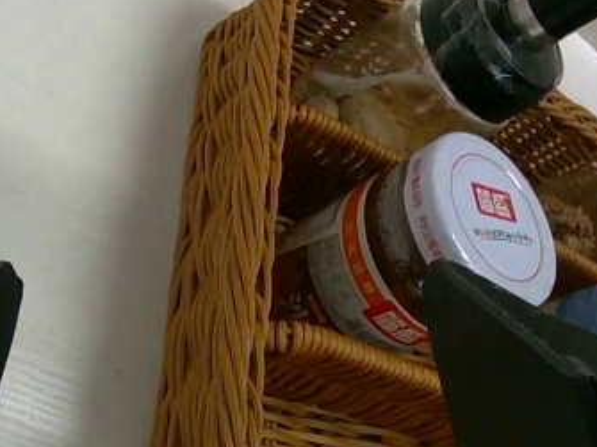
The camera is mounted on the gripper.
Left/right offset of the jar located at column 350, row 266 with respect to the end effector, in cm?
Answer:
It comes to 4.1 cm right.
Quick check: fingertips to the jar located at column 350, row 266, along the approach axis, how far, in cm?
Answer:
4.6 cm.
